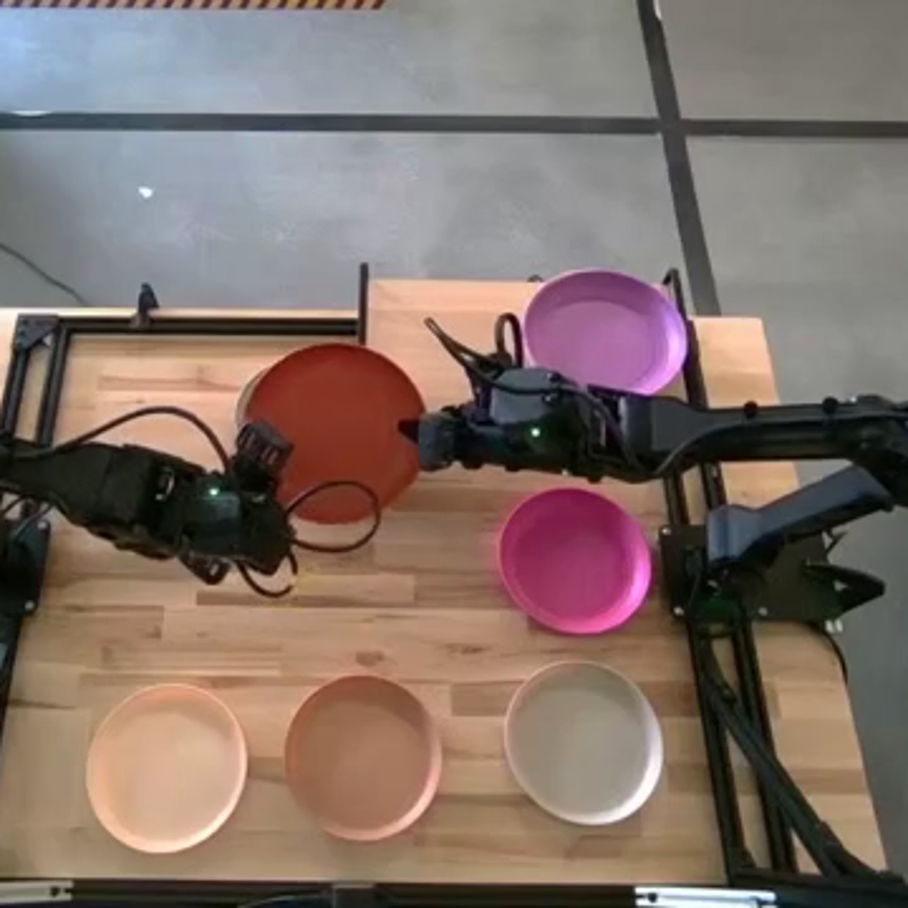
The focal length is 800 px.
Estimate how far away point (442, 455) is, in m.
0.760
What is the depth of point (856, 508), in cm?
76.3
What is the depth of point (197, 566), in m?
0.832
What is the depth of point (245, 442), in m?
0.780
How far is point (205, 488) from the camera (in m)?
0.759
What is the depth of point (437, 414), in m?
0.755
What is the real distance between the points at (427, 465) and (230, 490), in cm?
19.1
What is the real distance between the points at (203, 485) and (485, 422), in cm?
28.3
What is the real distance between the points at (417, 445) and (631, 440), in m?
0.193
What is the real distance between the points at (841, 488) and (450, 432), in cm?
38.3
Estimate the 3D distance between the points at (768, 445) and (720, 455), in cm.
3.9
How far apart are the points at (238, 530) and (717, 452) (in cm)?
42.1
